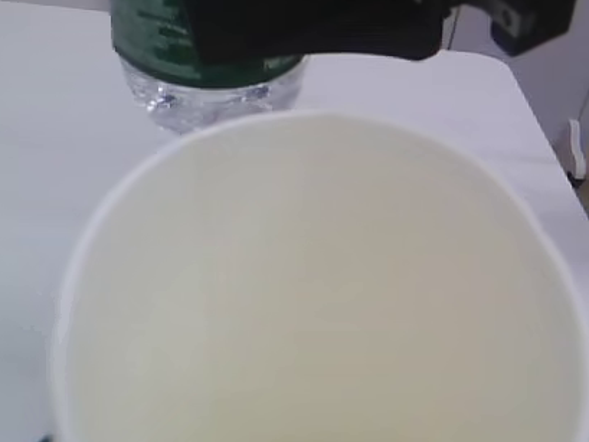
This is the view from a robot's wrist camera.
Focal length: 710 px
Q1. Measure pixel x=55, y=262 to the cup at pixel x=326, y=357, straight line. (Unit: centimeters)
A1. about 21.0 centimeters

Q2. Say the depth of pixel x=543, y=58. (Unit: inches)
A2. about 62.5 inches

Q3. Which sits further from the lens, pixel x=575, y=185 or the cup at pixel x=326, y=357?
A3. pixel x=575, y=185

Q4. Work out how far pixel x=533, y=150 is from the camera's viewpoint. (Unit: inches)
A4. about 17.8 inches

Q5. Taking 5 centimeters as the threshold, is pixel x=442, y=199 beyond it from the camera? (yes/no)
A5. yes

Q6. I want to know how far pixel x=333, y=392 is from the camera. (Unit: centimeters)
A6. about 14.0 centimeters

